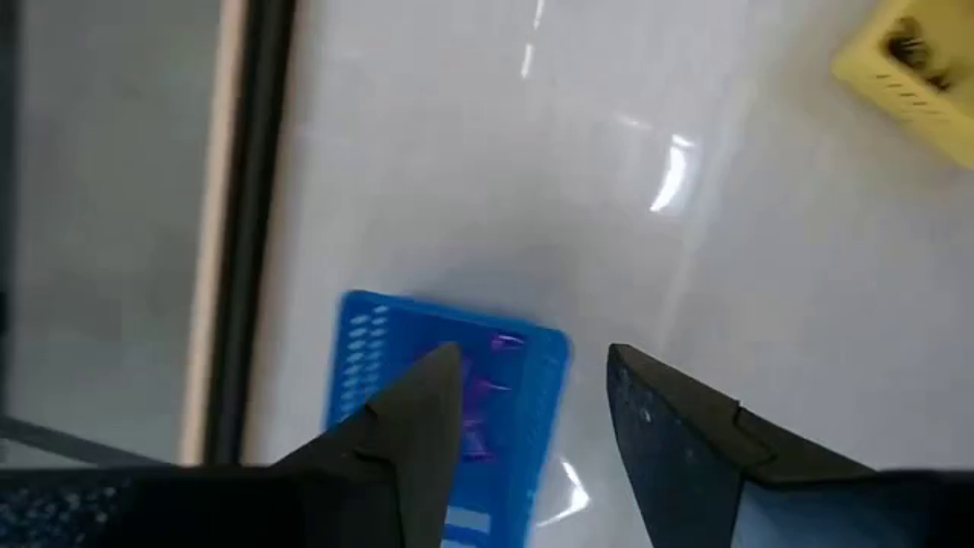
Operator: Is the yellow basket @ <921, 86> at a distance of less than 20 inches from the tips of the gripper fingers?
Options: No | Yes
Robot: Yes
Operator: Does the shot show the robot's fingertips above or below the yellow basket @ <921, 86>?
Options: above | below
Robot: below
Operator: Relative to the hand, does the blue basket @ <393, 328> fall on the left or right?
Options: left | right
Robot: left
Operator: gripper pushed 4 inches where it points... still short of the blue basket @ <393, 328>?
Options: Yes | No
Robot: Yes
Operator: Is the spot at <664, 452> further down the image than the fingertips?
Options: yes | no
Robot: yes
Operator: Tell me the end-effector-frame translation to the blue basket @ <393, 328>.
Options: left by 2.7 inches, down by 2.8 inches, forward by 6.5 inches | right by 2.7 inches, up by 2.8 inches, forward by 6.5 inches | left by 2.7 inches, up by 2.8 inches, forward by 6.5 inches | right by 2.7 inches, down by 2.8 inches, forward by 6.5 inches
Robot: left by 2.7 inches, down by 2.8 inches, forward by 6.5 inches
